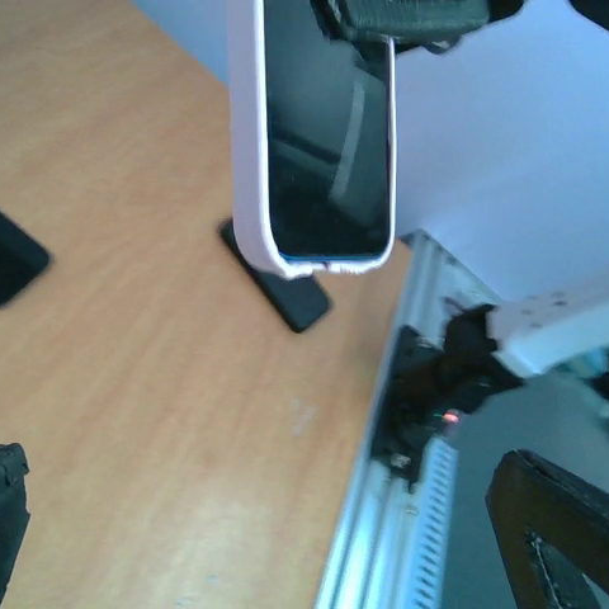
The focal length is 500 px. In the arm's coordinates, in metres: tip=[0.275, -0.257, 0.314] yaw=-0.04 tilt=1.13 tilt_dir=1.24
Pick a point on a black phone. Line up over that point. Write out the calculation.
Black phone: pixel (330, 187)
Spot straight below the gripper: (7, 582)
Error right in the image ≈ 0.021 m
Error up in the image ≈ 0.086 m
Image right, in the arm's axes = (cos(yaw), sin(yaw)) = (cos(-0.04), sin(-0.04)) = (0.999, -0.040)
Image up, in the arm's axes = (-sin(yaw), cos(yaw)) = (0.040, 0.999)
Move = error right × image right + error up × image up = 0.021 × (0.999, -0.040) + 0.086 × (0.040, 0.999) = (0.024, 0.085) m
New position = tip + move = (0.275, -0.257) + (0.024, 0.085) = (0.299, -0.172) m
Length of the move = √(0.024² + 0.085²) = 0.088 m
Already lined up (within 0.02 m)? 0.088 ≥ 0.02, so no
